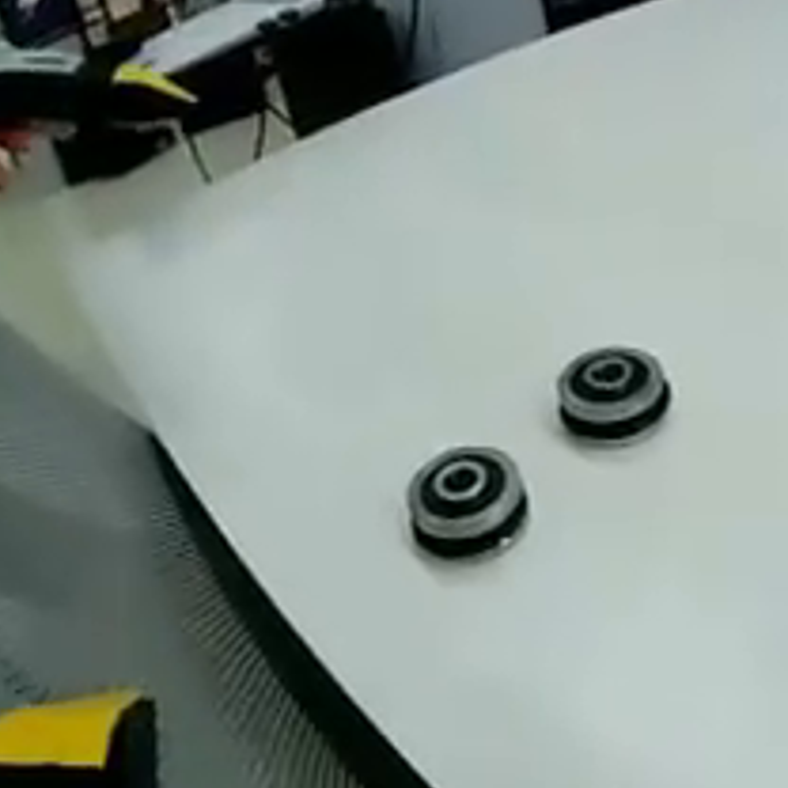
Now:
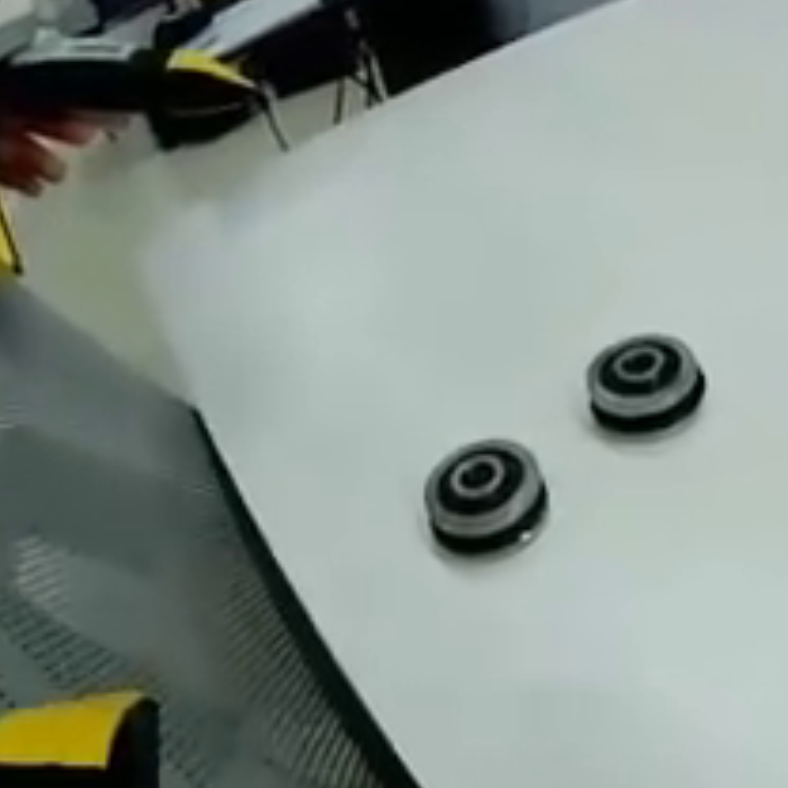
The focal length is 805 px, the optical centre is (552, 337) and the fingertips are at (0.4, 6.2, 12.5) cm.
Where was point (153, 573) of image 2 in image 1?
[126, 577]
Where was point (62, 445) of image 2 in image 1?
[22, 447]
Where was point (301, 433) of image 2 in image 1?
[266, 442]
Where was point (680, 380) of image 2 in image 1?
[647, 389]
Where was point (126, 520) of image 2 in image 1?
[94, 524]
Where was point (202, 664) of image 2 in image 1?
[183, 669]
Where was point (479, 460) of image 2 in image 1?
[460, 465]
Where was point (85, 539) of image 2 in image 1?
[58, 540]
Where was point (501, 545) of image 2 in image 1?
[482, 549]
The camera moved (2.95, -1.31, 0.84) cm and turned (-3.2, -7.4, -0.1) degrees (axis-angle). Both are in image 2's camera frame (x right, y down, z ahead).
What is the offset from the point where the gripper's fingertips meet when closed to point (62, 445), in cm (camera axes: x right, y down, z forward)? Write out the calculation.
In image 1: (22, 447)
Lens distortion: too large to triangulate
Estimated depth ≈ 29.1 cm
Right of the camera ≈ -20.6 cm
Down from the camera ≈ 4.5 cm
From the fingertips = (right, down, depth) − fingertips = (-20.6, 4.5, 29.1) − (0.4, 6.2, 12.5) = (-21.0, -1.7, 16.6) cm
If I closed now, would that point be between the fingertips? no
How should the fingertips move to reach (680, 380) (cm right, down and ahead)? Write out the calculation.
In image 1: (647, 389)
Lens distortion: small
Corrected for the turn = (647, 389) rotated by (3.2, 7.4, 0.1) degrees = (754, 345)
Parallax in x = 754 − 680 = 74 px
Pixels from centre = 754 − 552 = 202 px
Depth = (focal length × move right − pixels from centre × move ahead) ÷ parallax = (805 × 2.95 − 202 × 0.84) ÷ 74 = (2374.75 − 169.68) ÷ 74 = 2205.07 ÷ 74 = 29.8 cm
Right of the camera = (x − centre x) × depth ÷ focal length = (680 − 552) × 29.8 ÷ 805 = 4.7 cm
Down from the camera = (y − centre y) × depth ÷ focal length = (380 − 337) × 29.8 ÷ 805 = 1.6 cm
From the fingertips = (right, down, depth) − fingertips = (4.7, 1.6, 29.8) − (0.4, 6.2, 12.5) = (4.3, -4.6, 17.3) cm
If I closed now, would that point be between the fingertips? no
